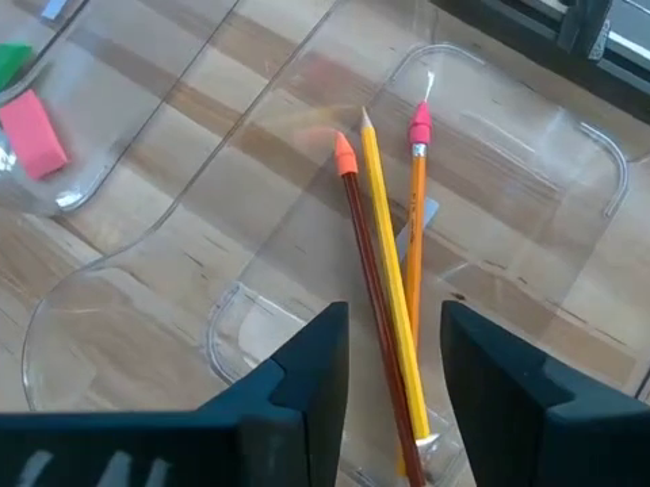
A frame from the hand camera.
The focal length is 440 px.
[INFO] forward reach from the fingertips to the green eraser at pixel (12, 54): 0.18 m
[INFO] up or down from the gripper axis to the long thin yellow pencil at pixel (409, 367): down
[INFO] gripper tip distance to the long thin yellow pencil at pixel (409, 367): 0.11 m
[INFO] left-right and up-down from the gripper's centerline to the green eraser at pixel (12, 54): left by 0.21 m, up by 0.07 m
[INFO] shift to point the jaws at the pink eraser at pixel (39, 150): left by 0.19 m, up by 0.02 m
